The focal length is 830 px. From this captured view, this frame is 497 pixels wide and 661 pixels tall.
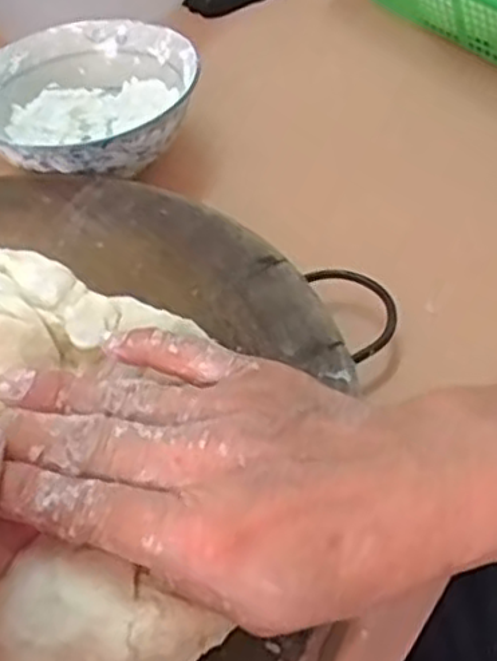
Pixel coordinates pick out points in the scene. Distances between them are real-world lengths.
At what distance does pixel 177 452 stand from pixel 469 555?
0.093 m

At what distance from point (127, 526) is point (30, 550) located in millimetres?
41

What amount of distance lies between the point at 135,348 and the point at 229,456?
60mm

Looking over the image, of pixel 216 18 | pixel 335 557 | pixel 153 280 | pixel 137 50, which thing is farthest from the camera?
pixel 216 18

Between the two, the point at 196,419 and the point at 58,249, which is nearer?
the point at 196,419

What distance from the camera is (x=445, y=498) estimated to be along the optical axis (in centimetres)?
25.2

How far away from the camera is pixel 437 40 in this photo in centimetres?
61.3

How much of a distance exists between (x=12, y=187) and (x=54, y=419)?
243mm

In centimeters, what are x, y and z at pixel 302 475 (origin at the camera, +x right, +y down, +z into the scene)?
(1.6, 4.2, 25.0)

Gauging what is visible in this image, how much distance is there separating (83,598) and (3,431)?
56 mm

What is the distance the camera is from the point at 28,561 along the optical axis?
0.272 metres

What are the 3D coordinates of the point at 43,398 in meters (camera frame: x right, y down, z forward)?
(-0.067, 0.021, 0.280)

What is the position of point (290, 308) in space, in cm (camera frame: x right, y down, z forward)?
(2.0, -1.1, 39.9)

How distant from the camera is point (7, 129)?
532 mm

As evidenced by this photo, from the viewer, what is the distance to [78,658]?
0.862 ft

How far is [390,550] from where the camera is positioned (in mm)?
250

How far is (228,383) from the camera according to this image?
276 millimetres

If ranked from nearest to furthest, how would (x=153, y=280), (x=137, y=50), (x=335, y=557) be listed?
(x=335, y=557) < (x=153, y=280) < (x=137, y=50)

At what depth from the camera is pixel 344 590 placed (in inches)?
9.77

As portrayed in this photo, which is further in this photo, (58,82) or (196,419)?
(58,82)

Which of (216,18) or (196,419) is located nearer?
(196,419)

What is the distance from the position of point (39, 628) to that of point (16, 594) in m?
0.013

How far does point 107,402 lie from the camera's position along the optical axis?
277 millimetres
